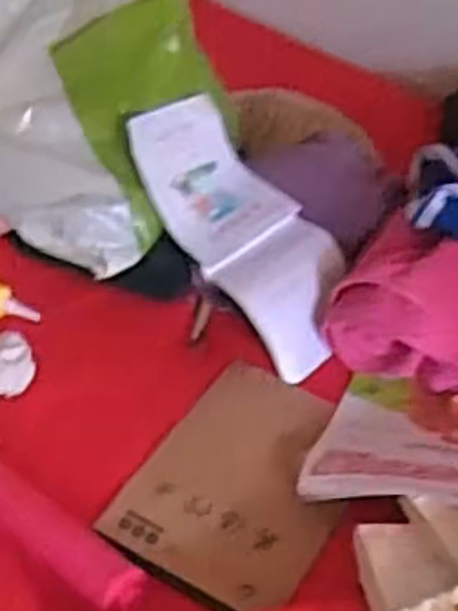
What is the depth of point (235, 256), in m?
1.028
